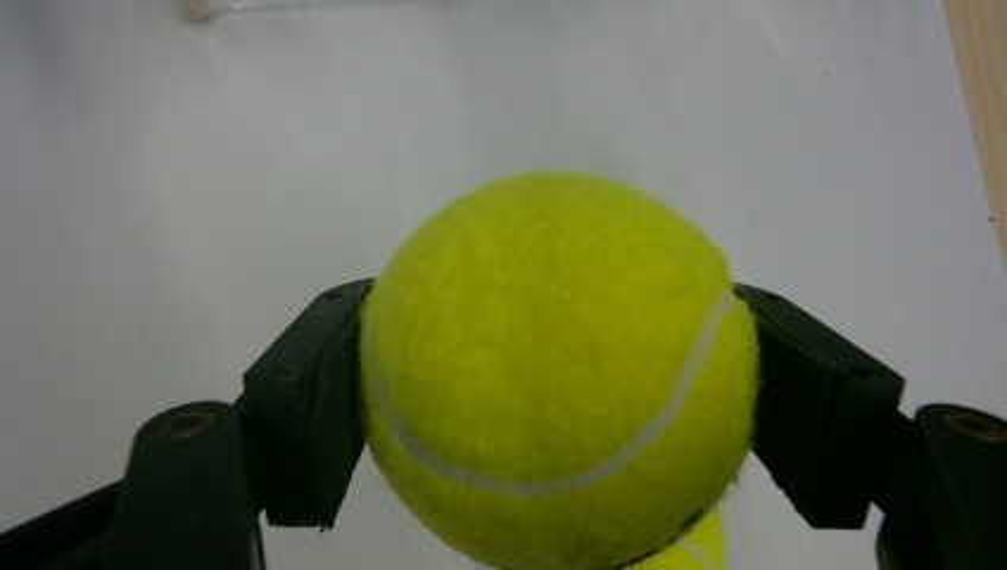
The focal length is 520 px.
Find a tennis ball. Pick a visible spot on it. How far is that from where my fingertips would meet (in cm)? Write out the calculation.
Where the fingertips would meet: pixel (543, 314), depth ≈ 11.2 cm
Tennis ball: pixel (561, 352), depth ≈ 6.7 cm
Ahead = object depth − fingertip depth = 6.7 − 11.2 = -4.5 cm
Right of the fingertips ≈ -0.1 cm
Down from the fingertips ≈ 0.2 cm
Total distance = √(ahead² + right² + down²) = √((-4.5)² + (-0.1)² + 0.2²) = 4.5 cm
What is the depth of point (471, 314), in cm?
7.0
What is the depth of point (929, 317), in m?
0.256
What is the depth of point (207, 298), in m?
0.185
